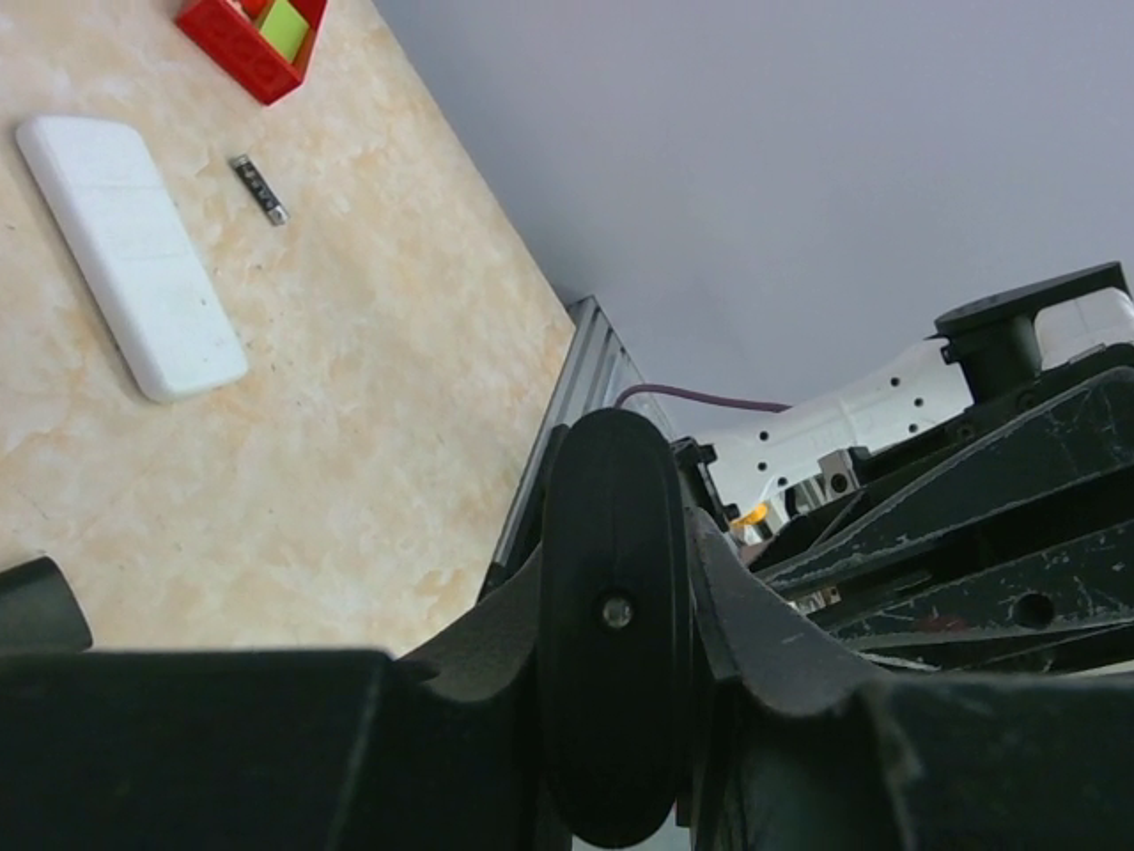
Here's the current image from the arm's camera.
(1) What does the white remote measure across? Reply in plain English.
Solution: I'd put it at 0.051 metres.
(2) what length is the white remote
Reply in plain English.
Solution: It measures roughly 0.133 metres.
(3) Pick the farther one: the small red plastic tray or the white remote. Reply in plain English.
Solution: It would be the small red plastic tray.
